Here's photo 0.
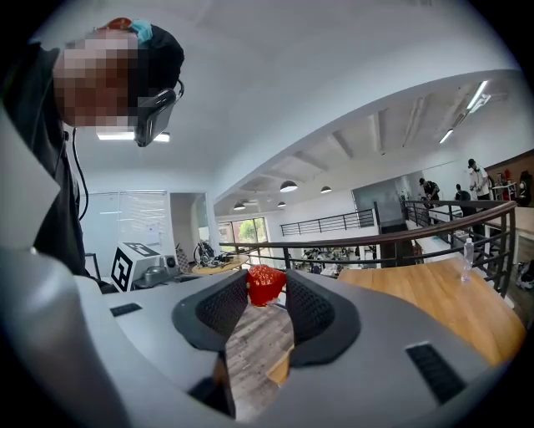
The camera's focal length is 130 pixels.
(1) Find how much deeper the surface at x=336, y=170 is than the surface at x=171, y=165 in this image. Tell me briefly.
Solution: It's 2.80 metres deeper.
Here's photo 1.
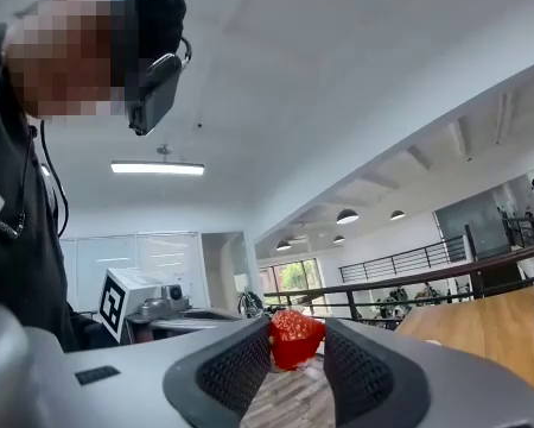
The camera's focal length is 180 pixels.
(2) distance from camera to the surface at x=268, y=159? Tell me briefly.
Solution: Maybe 3.00 metres.
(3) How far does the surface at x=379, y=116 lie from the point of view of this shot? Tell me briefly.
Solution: Roughly 1.30 metres from the viewpoint.
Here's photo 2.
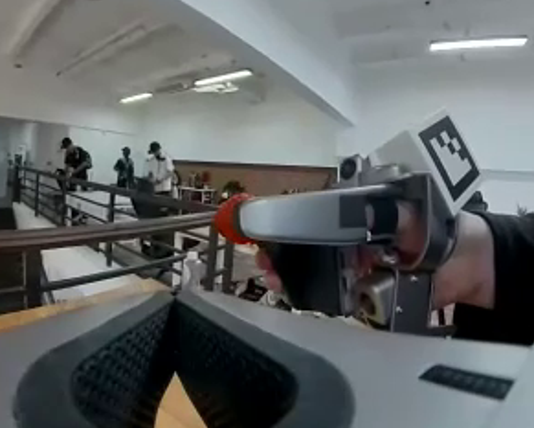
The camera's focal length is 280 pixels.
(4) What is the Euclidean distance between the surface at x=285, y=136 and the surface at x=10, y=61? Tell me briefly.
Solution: Just about 5.34 metres.
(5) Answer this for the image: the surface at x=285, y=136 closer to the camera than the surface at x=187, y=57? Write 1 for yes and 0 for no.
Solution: 0
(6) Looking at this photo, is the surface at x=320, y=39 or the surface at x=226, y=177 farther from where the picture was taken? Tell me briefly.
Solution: The surface at x=226, y=177.
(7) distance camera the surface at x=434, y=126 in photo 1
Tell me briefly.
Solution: It's roughly 0.94 metres from the lens.
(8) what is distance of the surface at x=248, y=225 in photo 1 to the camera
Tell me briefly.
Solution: Roughly 3.43 metres.
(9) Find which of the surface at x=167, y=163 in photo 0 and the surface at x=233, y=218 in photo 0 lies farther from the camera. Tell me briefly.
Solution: The more distant is the surface at x=233, y=218 in photo 0.
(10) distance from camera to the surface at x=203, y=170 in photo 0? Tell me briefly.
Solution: I'd say 2.71 metres.
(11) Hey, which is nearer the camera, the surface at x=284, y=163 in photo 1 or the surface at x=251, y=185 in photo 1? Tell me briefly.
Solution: the surface at x=284, y=163 in photo 1
